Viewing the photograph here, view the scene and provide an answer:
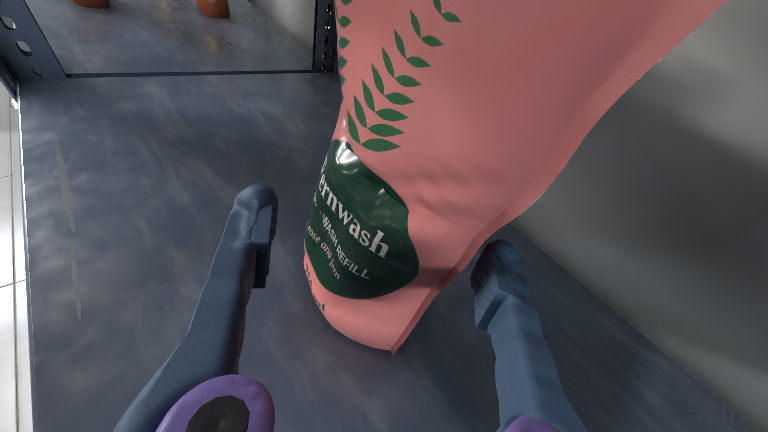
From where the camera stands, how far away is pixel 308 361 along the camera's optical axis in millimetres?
179

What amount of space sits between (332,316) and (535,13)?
0.167 m

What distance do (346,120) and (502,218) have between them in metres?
0.072

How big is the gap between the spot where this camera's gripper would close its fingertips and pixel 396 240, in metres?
0.022

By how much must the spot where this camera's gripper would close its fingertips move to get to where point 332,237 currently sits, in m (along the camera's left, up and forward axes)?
(0.026, -0.001, 0.007)

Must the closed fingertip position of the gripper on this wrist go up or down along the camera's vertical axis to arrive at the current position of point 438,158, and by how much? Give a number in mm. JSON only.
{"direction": "up", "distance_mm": 30}

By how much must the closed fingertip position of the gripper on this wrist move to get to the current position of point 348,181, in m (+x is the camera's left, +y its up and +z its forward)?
(0.015, 0.026, -0.015)

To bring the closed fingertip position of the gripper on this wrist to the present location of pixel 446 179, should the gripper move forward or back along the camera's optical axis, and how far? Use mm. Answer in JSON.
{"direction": "back", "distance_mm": 42}

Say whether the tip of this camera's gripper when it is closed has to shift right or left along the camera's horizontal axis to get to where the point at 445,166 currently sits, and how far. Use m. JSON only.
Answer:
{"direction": "right", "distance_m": 0.021}

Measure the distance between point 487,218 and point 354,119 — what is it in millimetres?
63

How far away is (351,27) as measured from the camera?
0.321ft

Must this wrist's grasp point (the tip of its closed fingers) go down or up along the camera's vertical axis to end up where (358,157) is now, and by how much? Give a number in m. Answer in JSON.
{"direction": "up", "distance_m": 0.034}

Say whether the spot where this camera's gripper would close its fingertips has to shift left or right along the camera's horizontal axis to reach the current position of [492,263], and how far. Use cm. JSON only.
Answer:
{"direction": "right", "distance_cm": 4.9}

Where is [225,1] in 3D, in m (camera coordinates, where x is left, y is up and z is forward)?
(0.323, 0.437, 0.548)

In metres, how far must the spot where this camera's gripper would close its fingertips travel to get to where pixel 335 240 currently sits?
0.025

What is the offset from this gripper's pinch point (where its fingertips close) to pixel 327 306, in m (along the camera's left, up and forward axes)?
(0.033, -0.044, 0.028)

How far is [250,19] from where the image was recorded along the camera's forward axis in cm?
60.4

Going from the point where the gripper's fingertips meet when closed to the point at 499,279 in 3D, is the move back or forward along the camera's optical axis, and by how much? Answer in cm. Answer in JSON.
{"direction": "back", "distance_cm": 2.6}

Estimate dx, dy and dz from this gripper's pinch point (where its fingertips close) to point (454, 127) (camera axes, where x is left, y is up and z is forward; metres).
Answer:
(-0.022, 0.037, -0.053)

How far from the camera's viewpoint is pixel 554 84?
6.3 centimetres
